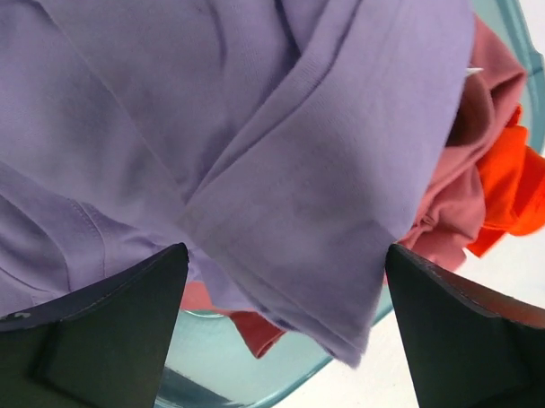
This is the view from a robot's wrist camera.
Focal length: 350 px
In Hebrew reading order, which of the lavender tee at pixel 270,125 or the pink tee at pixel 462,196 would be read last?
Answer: the lavender tee
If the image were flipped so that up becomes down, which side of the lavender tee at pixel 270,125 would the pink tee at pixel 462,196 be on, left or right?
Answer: right
